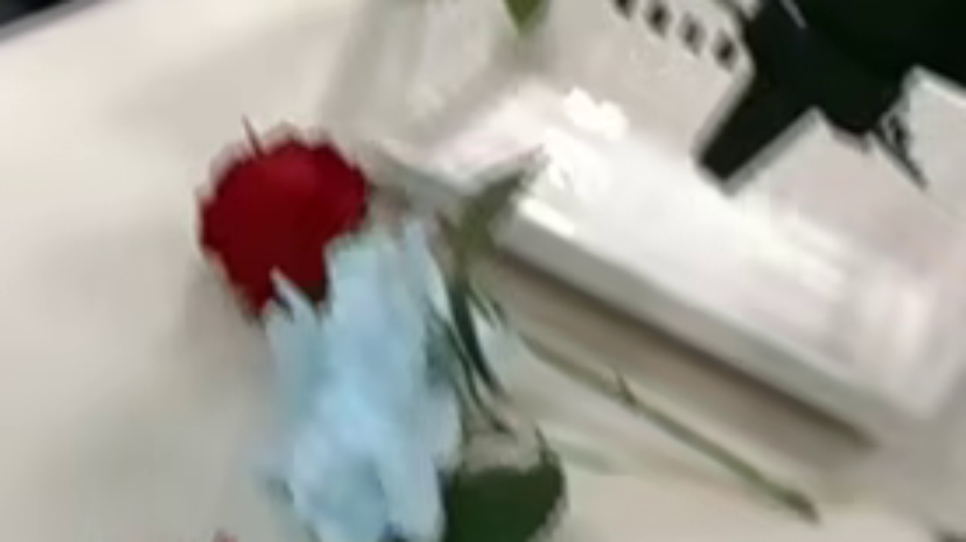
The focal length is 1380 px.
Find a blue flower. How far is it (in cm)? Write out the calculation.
Position in the image: (369, 396)
Opposite edges: (283, 397), (458, 393)
Size in pixels = √((458 - 283)² + (397 - 393)²) = 175 px
Physical size ≈ 6.5 cm
Depth = focal length · physical size / size in pixels = 1380 · 6.5 / 175 = 51.3 cm
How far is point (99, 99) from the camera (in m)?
0.691
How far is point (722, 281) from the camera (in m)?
0.783
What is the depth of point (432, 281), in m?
0.506
